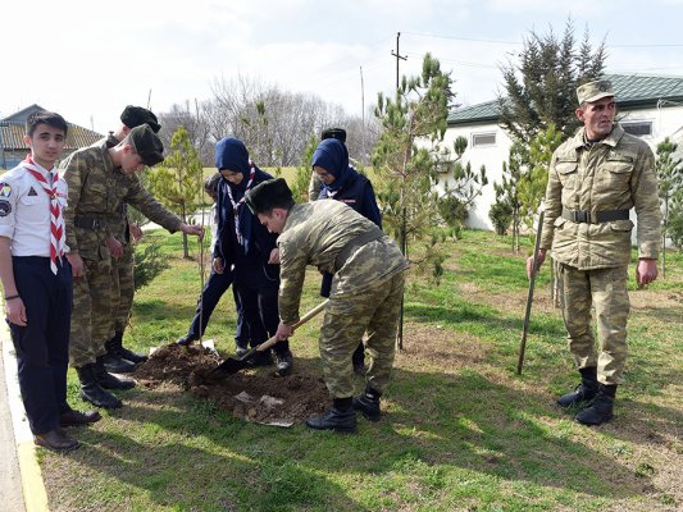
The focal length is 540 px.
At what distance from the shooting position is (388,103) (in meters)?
4.99

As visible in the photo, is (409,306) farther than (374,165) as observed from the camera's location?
Yes

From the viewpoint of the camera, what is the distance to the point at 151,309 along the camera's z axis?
6.83 meters

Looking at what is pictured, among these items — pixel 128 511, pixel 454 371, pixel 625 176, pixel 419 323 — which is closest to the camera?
pixel 128 511

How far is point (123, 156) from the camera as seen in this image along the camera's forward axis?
3.85 metres

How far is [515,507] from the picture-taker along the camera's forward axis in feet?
8.86

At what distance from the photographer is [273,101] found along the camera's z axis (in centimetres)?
3587

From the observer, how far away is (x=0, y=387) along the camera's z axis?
435 cm

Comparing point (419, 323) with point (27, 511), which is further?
point (419, 323)

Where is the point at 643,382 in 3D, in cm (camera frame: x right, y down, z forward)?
(245, 102, 441)

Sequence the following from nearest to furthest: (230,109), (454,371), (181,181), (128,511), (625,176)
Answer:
(128,511) → (625,176) → (454,371) → (181,181) → (230,109)

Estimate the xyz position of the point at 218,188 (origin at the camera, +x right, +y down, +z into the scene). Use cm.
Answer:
(-105, -57, 458)

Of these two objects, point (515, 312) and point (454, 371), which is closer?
point (454, 371)

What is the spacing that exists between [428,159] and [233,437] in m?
2.91

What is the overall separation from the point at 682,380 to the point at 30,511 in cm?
471

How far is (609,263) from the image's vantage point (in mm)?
3522

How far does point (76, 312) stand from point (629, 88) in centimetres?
1487

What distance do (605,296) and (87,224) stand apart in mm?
3592

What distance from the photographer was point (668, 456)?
3238 millimetres

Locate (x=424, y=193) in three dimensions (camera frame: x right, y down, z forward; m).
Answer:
(0.77, -0.58, 5.03)

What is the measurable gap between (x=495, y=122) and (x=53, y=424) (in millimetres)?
15541

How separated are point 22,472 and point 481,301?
18.7 feet

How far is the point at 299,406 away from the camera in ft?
12.4
